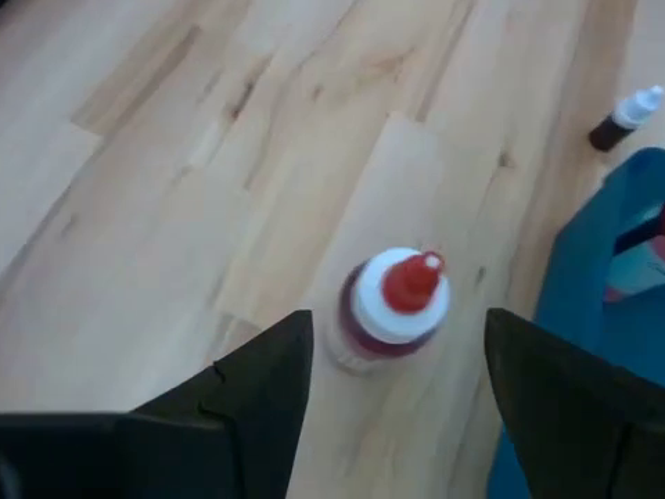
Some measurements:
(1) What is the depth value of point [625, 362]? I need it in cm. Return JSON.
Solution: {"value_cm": 22.8}
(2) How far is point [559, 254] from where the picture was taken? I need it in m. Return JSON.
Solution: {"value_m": 0.232}
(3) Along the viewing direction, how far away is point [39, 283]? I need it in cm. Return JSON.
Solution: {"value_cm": 21.8}
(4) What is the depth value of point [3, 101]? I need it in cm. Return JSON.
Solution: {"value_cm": 24.8}
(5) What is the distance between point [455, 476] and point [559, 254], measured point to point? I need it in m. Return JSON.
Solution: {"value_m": 0.125}
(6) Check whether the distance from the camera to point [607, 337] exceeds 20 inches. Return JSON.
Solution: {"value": false}
